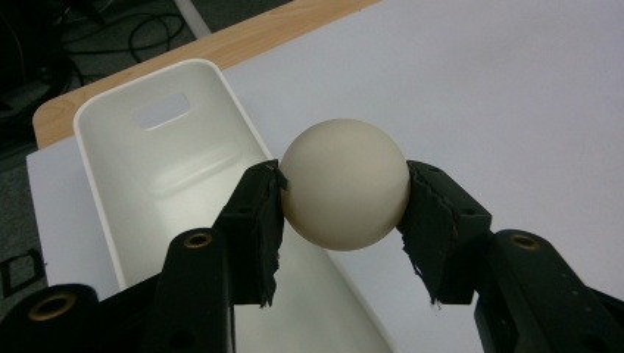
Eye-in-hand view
<question>At what distance from the camera does the point at (436,113) appear, in cm? Digits only.</question>
<answer>31.1</answer>
<question>At what distance from the camera does the point at (476,141) appear, in cm? Digits only.</question>
<answer>29.3</answer>
<question>At what distance from the camera does the point at (68,25) appear, in cm? Digits only.</question>
<answer>147.5</answer>
<question>At what distance from the camera does the point at (534,113) appear, in cm? Digits only.</question>
<answer>30.6</answer>
<question>At what distance from the camera does the point at (171,171) appear, in cm? Digits only.</question>
<answer>28.3</answer>
<question>At what distance from the camera does the point at (59,264) appear, in cm? Digits only.</question>
<answer>25.4</answer>
<question>Give me the range from the camera to the point at (69,25). (Unit: cm) Digits only.</question>
<answer>147.5</answer>
<question>Distance, the point at (69,25) to the point at (476,141), in cm? Digits only.</question>
<answer>186.7</answer>
